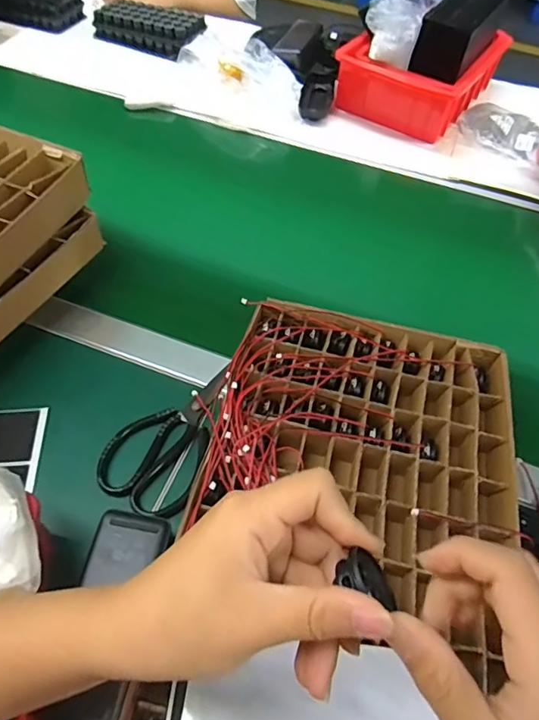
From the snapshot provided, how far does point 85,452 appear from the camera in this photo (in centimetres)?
45.9

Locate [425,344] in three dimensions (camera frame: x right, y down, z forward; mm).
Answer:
(155, -16, 499)

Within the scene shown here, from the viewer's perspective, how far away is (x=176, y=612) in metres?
0.20

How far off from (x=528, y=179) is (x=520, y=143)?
0.09m

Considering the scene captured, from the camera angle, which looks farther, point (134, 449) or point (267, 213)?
point (267, 213)

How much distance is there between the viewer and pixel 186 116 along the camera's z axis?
2.669 ft

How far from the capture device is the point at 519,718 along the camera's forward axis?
0.18 m

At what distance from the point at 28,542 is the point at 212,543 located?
0.18 meters

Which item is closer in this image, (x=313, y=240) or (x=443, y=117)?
(x=443, y=117)

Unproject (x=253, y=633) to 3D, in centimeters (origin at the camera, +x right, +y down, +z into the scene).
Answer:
(-0.6, 10.1, 19.3)

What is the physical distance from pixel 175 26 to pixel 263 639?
1.01 metres

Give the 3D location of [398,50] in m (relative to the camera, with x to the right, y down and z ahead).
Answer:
(0.196, -0.471, 0.744)

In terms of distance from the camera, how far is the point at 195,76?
830mm

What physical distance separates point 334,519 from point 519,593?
0.07 metres

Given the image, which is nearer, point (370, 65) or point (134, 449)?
point (134, 449)

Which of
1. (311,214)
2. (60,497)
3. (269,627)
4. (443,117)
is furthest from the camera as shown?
(311,214)

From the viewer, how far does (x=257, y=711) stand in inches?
12.70

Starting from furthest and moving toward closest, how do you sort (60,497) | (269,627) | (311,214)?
1. (311,214)
2. (60,497)
3. (269,627)

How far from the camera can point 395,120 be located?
78.9cm

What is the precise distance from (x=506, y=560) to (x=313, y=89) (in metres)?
0.84

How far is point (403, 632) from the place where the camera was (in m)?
0.19

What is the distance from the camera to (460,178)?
72.2 centimetres

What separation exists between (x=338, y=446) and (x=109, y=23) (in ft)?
3.00
